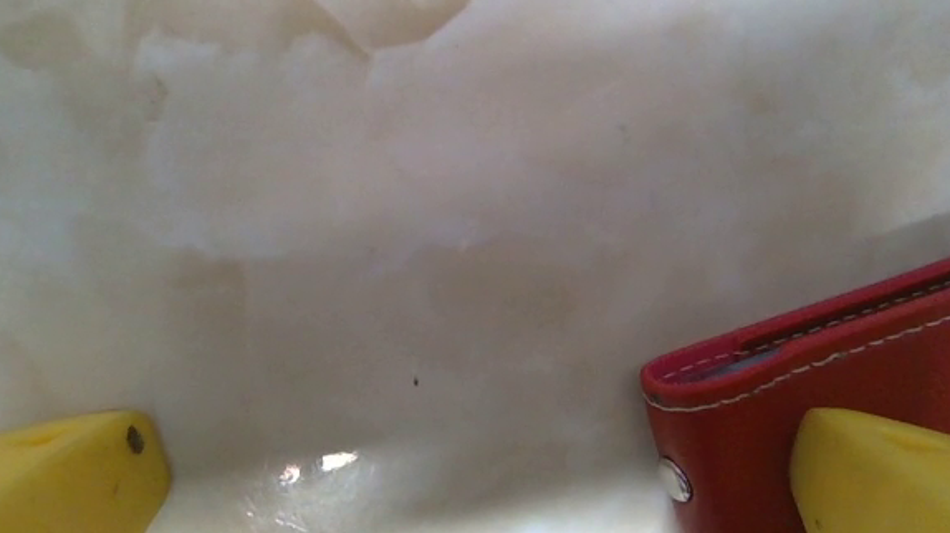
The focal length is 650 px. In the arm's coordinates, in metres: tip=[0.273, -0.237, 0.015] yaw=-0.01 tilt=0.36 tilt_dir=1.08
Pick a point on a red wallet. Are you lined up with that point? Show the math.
Red wallet: pixel (907, 348)
Where the gripper would land: (464, 423)
Error right in the picture ≈ 0.064 m
Error up in the picture ≈ 0.013 m
Picture right, in the arm's axes = (cos(yaw), sin(yaw)) = (cos(-0.01), sin(-0.01)) = (1.000, -0.010)
Picture up, in the arm's axes = (-sin(yaw), cos(yaw)) = (0.010, 1.000)
Move = error right × picture right + error up × picture up = 0.064 × (1.000, -0.010) + 0.013 × (0.010, 1.000) = (0.064, 0.012) m
New position = tip + move = (0.273, -0.237) + (0.064, 0.012) = (0.337, -0.225) m
Distance to move = √(0.064² + 0.012²) = 0.065 m
Lined up (within 0.02 m)? 0.065 ≥ 0.02, so no
